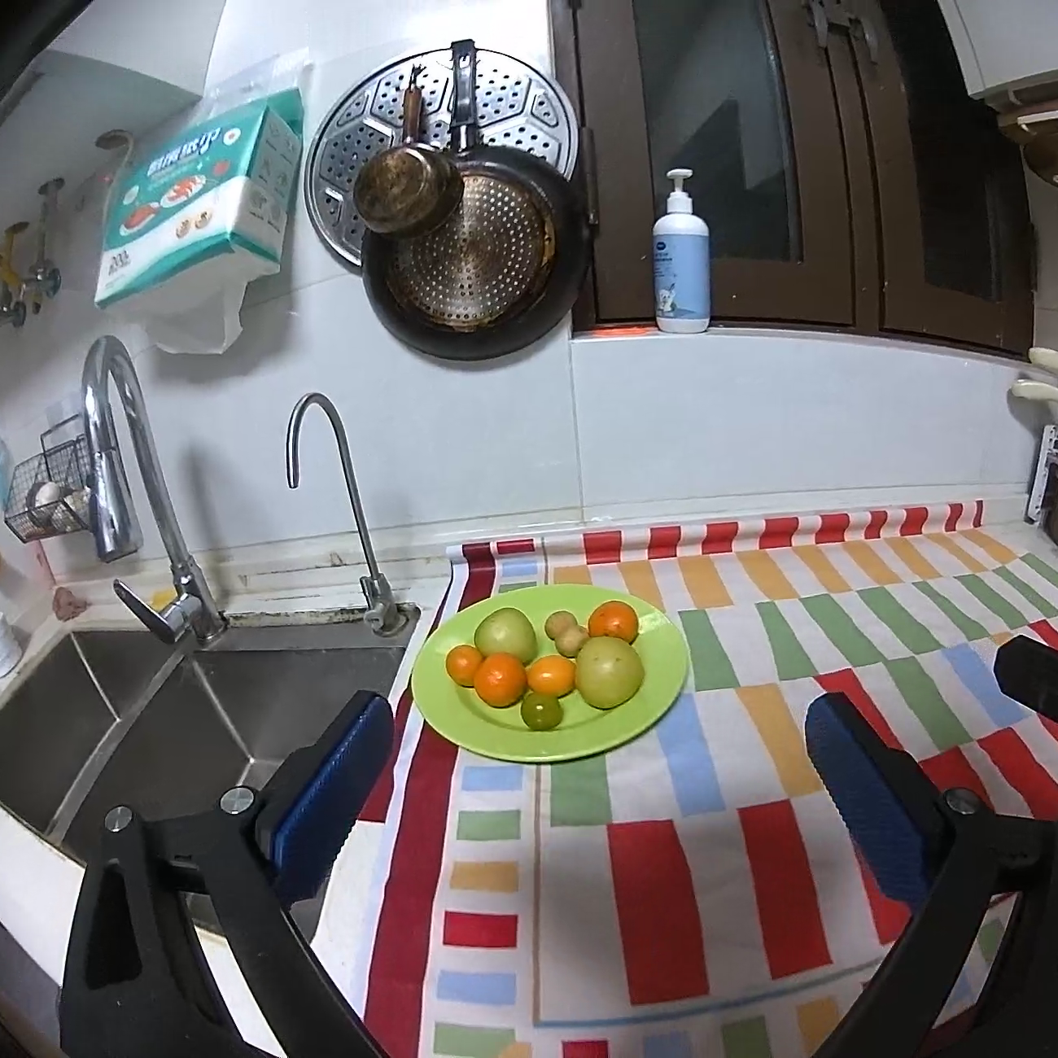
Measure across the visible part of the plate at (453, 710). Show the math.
Real size ≈ 22.0 cm
Edge pixels: (411, 690), (688, 656)
Size in pixels = √((688 − 411)² + (690 − 656)²) = 279 px
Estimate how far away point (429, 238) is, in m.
0.379
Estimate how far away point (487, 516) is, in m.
0.563
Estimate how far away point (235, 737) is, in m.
0.356
